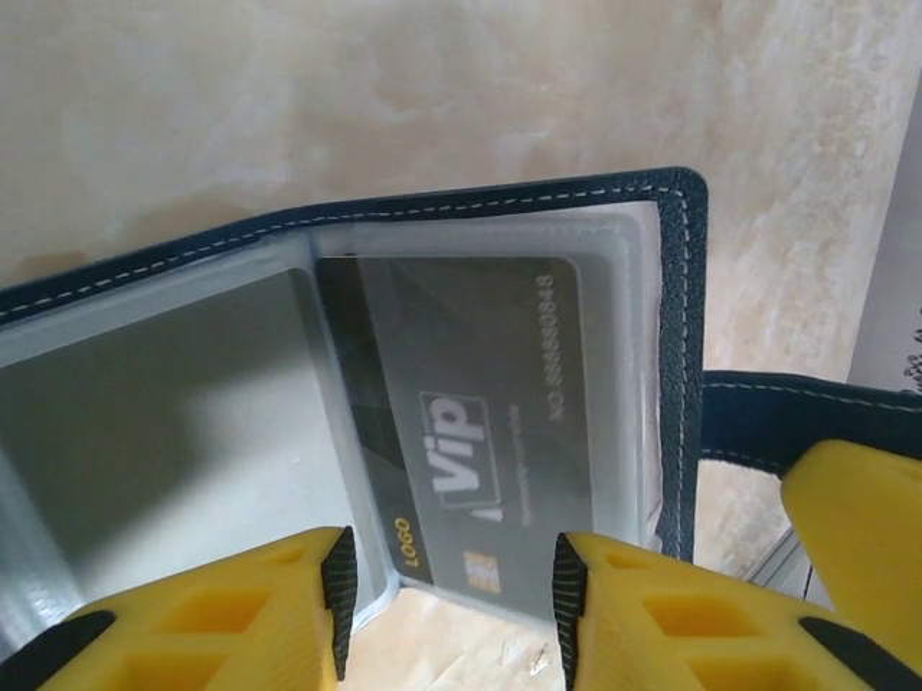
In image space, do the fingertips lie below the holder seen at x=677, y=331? Yes.
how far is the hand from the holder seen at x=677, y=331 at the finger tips 2.2 in.
